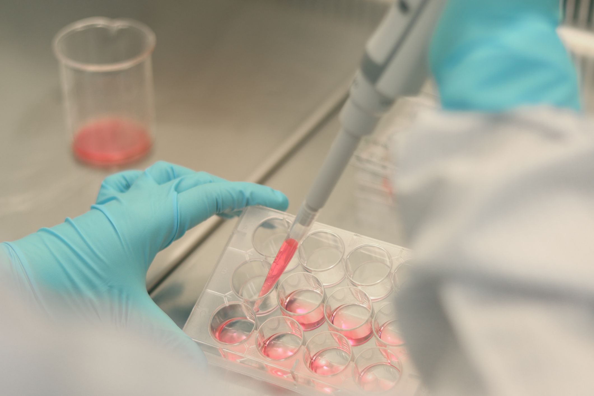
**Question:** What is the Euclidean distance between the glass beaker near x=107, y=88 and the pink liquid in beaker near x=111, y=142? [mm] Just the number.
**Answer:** 34

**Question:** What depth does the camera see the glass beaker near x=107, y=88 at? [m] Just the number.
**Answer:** 0.519

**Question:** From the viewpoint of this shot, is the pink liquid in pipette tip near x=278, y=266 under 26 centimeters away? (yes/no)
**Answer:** No

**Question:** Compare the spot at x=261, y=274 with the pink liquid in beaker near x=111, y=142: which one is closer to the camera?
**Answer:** spot at x=261, y=274

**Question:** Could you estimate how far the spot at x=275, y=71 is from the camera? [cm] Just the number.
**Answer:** 58.6

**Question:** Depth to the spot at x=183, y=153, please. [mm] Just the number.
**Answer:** 527

